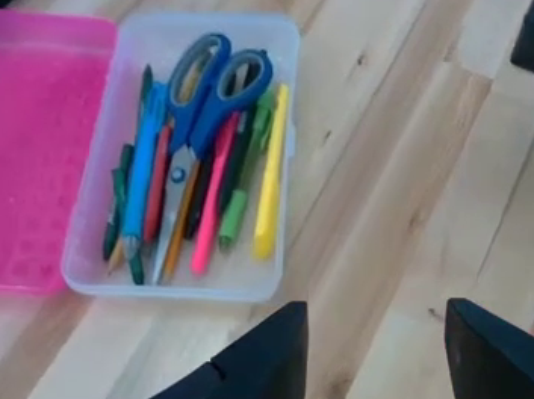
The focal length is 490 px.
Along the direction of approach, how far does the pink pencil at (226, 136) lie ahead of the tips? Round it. 10 in ahead.
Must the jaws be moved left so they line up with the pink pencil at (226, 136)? yes
